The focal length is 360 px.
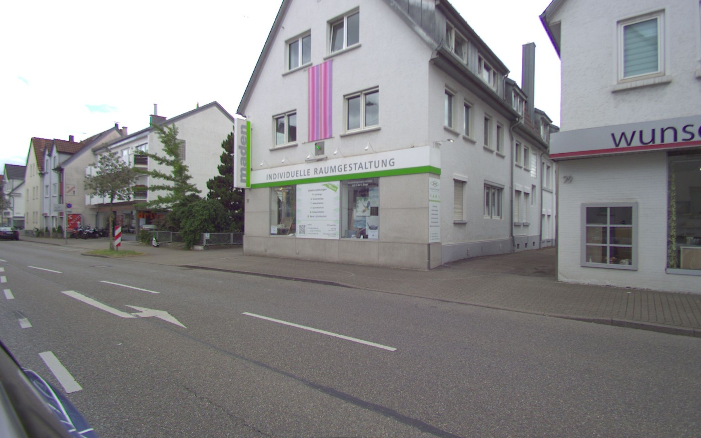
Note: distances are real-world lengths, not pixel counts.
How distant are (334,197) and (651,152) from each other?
9.16m

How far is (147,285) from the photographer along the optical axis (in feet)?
30.6

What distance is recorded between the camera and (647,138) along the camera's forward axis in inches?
298

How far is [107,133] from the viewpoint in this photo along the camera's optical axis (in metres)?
41.6

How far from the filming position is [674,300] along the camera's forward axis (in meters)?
6.93

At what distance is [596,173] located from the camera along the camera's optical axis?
8.62m

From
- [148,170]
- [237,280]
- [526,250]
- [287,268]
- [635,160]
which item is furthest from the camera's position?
[148,170]

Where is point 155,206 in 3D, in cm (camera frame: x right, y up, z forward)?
(-1608, 91, 3095)

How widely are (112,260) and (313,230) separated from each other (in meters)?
10.0

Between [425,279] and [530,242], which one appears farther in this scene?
[530,242]

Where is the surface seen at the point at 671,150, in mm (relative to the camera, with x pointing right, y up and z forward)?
(6950, 1386, 7763)

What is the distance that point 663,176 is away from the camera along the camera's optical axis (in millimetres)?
7822

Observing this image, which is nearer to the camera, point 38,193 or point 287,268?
point 287,268

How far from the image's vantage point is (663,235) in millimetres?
7815

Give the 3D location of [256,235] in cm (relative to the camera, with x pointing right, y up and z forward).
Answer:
(-407, -78, 1684)

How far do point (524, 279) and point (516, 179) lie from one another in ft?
36.5

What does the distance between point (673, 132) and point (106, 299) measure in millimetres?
11937

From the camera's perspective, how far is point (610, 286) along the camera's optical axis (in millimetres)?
8292

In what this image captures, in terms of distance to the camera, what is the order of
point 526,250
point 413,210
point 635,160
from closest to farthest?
point 635,160
point 413,210
point 526,250

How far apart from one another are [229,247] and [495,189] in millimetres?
14774

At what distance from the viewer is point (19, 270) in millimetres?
12341

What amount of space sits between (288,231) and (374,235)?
5.94 meters

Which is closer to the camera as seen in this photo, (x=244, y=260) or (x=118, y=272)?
(x=118, y=272)
